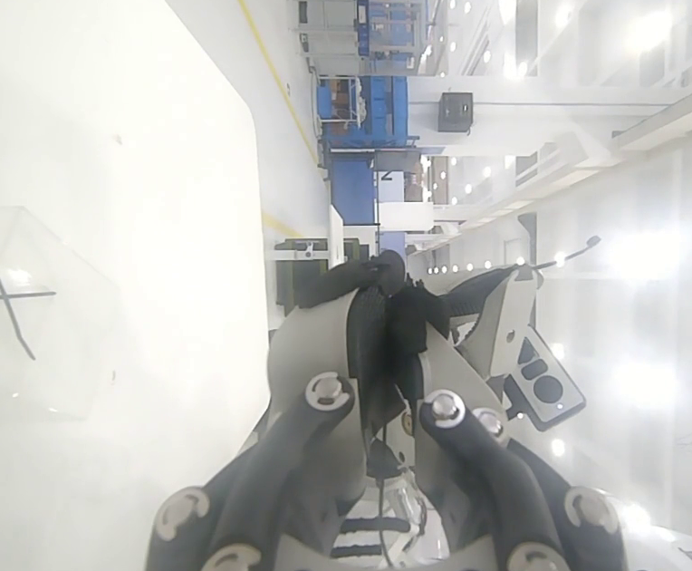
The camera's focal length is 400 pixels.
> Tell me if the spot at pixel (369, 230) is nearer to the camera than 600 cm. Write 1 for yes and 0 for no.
1
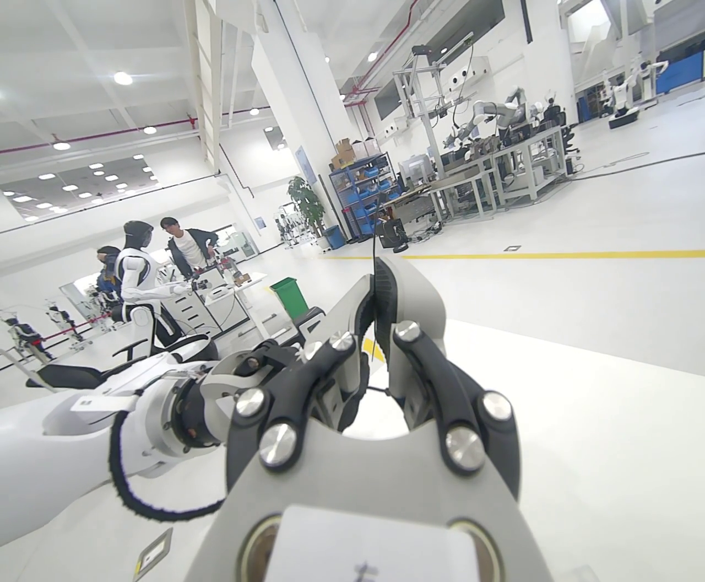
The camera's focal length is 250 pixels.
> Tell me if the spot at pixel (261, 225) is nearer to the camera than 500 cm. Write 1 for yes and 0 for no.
0
